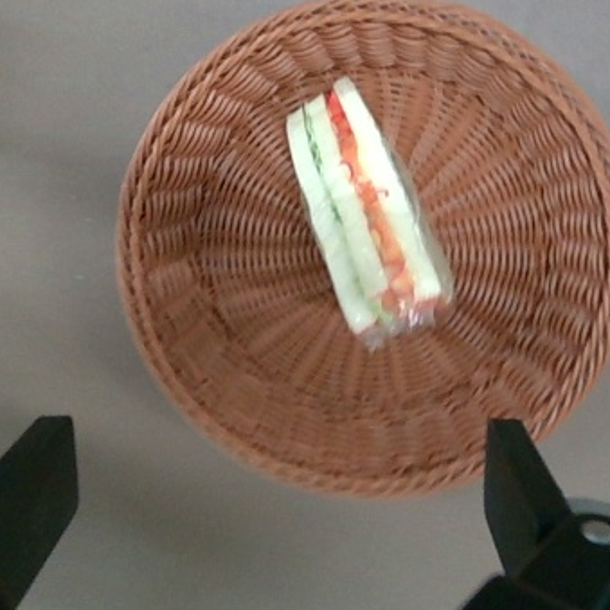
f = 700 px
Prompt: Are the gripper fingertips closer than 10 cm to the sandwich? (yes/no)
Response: No

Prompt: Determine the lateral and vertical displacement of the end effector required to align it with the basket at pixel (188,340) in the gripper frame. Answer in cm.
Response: 7.8 cm left; 7.4 cm down

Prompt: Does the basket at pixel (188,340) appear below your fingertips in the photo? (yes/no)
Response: No

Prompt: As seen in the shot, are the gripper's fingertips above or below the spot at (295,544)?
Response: Above

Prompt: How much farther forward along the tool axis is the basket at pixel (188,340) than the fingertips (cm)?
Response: 25.7 cm

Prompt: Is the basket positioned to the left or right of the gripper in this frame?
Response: Left

